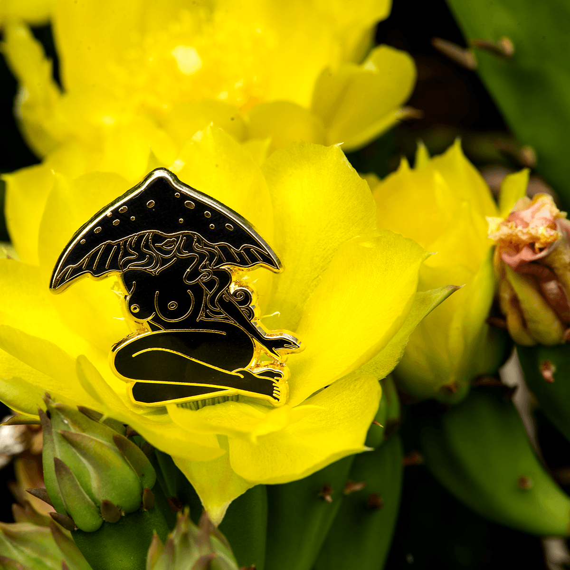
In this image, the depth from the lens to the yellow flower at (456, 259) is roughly eighteen centimetres.
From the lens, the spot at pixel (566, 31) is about twenty-one centimetres away.
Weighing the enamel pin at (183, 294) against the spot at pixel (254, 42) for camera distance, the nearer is the enamel pin at (183, 294).
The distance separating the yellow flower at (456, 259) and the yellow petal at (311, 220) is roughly three centimetres.
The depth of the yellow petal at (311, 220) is seventeen centimetres.
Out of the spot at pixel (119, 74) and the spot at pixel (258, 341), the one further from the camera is the spot at pixel (119, 74).
